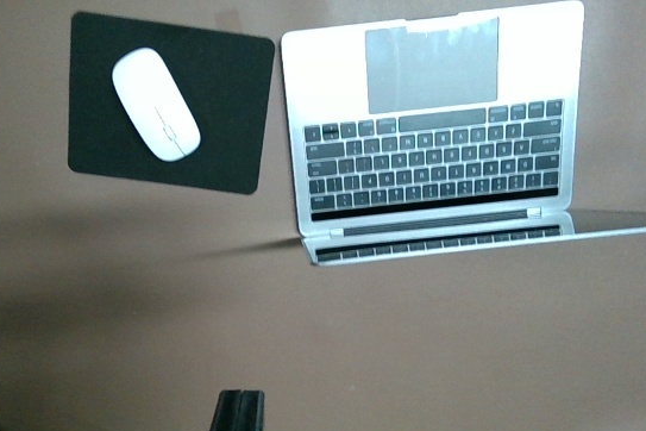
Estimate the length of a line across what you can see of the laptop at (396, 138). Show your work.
True size ≈ 29.9 cm
Endpoints: (292, 150), (574, 119)
Size in the image = √((574 − 292)² + (150 − 119)²) = 284 px
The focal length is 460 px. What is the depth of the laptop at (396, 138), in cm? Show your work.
Depth = focal length × true size ÷ size in the image = 460 × 29.9 ÷ 284 = 48.4 cm
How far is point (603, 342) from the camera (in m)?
0.554
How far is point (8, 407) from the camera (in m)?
0.573
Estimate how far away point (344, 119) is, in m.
0.479
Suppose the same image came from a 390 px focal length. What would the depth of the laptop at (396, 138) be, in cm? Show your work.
Depth = focal length × true size ÷ size in the image = 390 × 29.9 ÷ 284 = 41.1 cm
